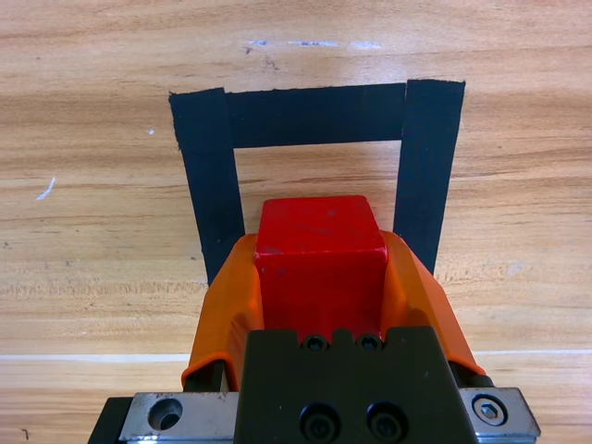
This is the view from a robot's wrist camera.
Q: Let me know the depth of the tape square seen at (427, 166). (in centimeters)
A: About 13.8 centimeters from the camera.
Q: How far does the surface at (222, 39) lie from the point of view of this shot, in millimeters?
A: Maybe 119 millimeters.
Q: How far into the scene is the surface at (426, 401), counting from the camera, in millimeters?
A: Close to 60 millimeters.
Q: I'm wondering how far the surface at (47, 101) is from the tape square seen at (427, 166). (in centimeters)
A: About 14.2 centimeters.
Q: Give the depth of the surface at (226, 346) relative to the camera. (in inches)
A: It's 3.4 inches away.
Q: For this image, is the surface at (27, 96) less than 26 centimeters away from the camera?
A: Yes
